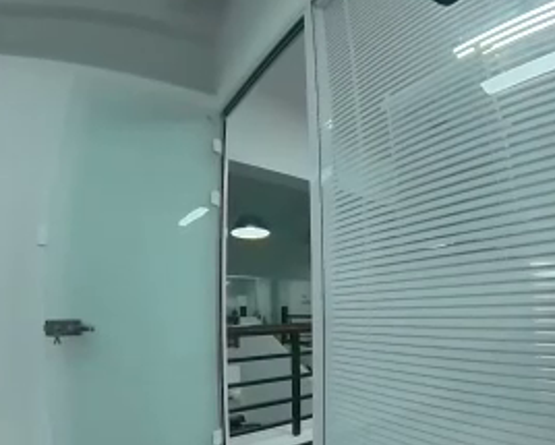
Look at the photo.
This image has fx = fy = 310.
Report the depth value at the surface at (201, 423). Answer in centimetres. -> 142.9 cm
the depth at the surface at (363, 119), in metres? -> 0.940 m
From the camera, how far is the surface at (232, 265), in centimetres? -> 196.0 cm
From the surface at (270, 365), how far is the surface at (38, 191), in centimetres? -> 178.2 cm
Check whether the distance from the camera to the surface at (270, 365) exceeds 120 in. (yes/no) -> no
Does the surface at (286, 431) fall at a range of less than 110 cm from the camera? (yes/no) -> no
